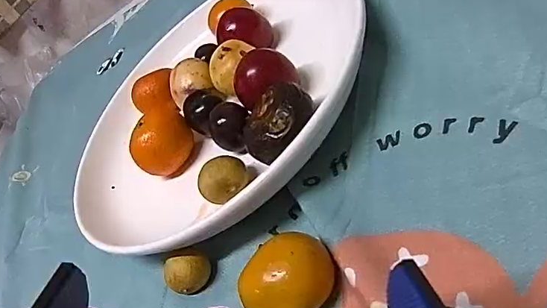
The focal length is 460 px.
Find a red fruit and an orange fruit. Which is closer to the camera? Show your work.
Red fruit: pixel (261, 68), depth ≈ 26.3 cm
Orange fruit: pixel (162, 139), depth ≈ 29.8 cm
Depths: 26.3 < 29.8
Closer: red fruit
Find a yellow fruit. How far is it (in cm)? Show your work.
Position in the image: (290, 274)
Opposite edges: (239, 276), (335, 276)
Apparent size = 335 - 239 = 96 px
True size ≈ 4.1 cm
Depth = focal length * true size / apparent size = 460 * 4.1 / 96 = 19.6 cm
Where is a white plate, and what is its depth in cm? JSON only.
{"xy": [128, 210], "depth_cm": 32.6}
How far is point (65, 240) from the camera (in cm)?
38.0
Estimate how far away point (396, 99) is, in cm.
23.3
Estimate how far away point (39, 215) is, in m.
0.44
